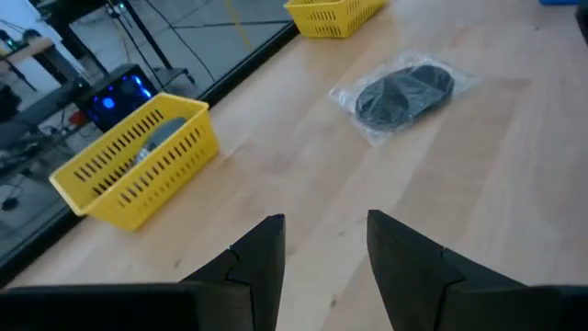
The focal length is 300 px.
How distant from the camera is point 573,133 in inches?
8.21

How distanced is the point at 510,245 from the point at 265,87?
0.333 m

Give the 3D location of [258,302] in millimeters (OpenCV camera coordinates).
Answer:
(-8, 29, 66)

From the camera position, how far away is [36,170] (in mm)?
2712

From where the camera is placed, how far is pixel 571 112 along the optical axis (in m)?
0.222

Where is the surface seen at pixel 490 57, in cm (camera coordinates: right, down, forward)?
(19.6, -11.3, 29.9)

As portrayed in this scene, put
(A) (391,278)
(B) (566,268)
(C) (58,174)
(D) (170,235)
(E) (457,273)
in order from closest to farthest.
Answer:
(E) (457,273)
(A) (391,278)
(B) (566,268)
(D) (170,235)
(C) (58,174)

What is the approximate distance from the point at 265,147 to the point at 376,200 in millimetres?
138

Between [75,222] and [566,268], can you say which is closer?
[566,268]

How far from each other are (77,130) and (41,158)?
1.578ft

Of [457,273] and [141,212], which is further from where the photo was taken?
[141,212]

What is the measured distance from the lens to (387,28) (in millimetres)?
419

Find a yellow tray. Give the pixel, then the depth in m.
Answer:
(138, 165), 0.267 m

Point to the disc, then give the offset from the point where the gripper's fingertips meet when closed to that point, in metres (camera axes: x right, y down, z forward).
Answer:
[403,89], offset (0.095, -0.097, 0.181)

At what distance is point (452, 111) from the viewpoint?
0.263 m

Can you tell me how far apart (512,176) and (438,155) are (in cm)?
5.0

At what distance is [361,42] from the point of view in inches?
16.24

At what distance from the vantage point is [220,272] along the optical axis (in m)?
0.063

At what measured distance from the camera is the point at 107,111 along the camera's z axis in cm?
233.4
